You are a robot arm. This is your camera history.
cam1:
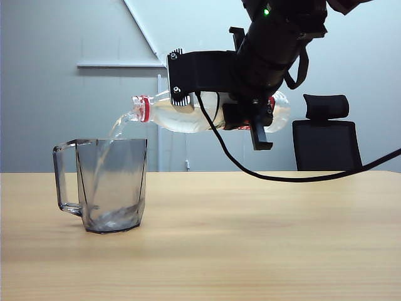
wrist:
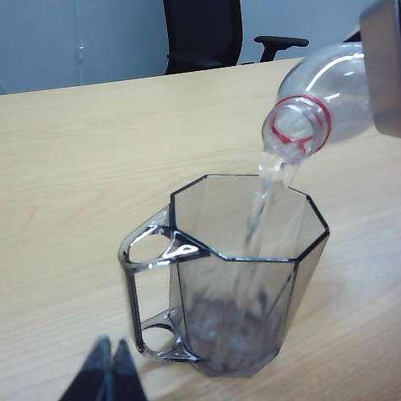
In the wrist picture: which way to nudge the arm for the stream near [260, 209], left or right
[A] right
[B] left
[A] right

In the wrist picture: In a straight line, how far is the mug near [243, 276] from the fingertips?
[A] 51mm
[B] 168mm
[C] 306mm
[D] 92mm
[D] 92mm

